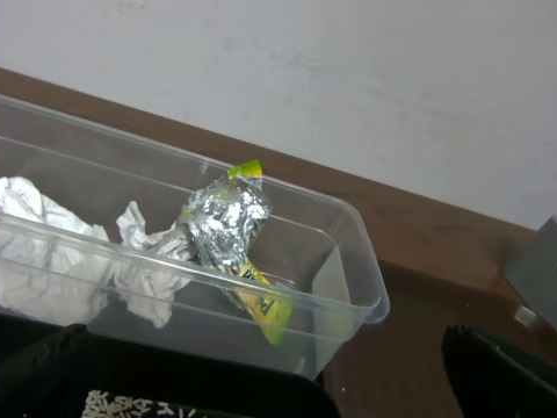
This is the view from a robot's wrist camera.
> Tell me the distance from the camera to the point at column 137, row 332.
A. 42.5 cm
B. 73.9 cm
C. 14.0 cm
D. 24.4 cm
D
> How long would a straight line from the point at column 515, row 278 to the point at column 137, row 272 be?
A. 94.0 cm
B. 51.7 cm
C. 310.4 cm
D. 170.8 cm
B
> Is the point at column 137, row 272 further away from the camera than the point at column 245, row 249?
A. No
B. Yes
A
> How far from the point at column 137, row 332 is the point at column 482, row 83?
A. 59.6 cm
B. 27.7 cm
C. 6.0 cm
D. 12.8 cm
A
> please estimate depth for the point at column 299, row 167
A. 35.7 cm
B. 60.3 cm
B
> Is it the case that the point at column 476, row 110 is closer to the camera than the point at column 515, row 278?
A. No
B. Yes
A
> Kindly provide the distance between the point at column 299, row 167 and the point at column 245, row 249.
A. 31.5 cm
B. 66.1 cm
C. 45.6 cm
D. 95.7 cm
A
